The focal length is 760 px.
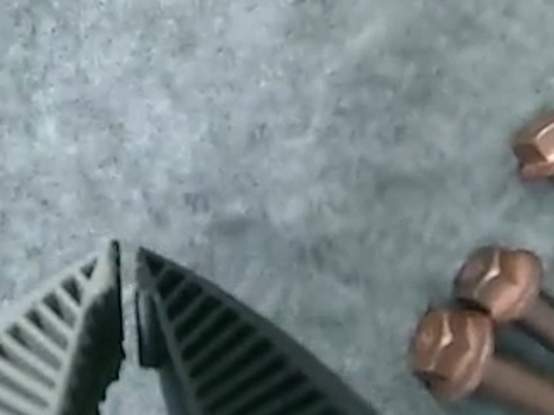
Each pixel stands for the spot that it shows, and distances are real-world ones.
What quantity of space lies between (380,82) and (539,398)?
77mm

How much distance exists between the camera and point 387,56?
0.607 feet

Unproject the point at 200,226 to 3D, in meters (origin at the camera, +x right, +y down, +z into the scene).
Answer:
(-0.017, 0.004, 0.168)

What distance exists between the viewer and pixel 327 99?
0.18 m

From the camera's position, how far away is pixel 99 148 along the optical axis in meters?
0.17

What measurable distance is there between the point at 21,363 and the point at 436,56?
12.7cm

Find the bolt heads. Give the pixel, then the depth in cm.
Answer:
(498, 276), 16.6 cm

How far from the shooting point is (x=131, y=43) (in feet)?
0.57

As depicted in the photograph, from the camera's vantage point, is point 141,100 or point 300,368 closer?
point 300,368

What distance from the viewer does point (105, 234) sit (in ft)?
0.54

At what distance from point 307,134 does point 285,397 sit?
91 mm

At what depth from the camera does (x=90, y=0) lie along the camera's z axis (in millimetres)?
175

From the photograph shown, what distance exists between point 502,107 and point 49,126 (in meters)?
0.11

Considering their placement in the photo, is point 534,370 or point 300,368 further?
point 534,370

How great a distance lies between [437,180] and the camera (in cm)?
18.0

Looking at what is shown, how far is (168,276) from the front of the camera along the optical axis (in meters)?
0.12

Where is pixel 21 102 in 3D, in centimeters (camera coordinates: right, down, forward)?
(-5.7, -2.3, 16.6)

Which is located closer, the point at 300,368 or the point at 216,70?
the point at 300,368
